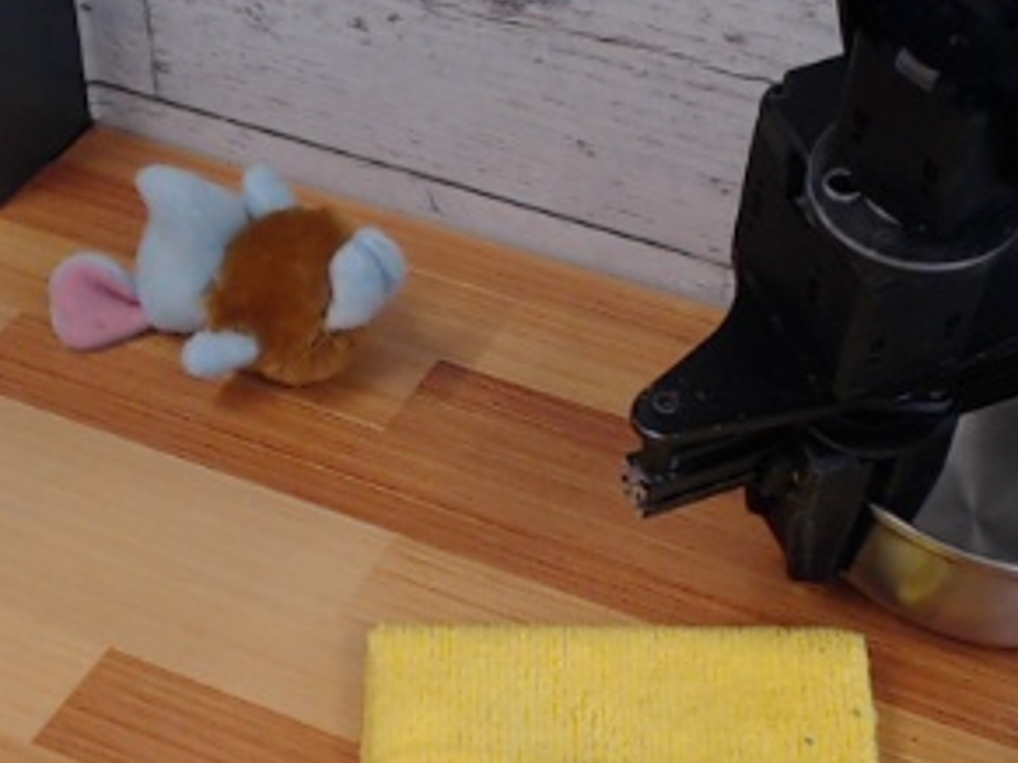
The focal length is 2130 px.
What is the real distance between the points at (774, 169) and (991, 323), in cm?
5.6
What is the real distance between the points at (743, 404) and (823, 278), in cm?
2.8
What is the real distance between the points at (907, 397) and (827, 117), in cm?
5.7
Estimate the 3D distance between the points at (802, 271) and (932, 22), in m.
0.064
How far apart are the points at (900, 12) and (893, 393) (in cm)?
8.1
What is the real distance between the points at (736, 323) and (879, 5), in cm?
8.0
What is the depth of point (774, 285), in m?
0.421
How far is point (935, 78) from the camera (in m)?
0.348
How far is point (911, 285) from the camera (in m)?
0.386
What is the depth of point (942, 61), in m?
0.348
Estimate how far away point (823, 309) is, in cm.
40.3
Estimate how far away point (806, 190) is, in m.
0.385
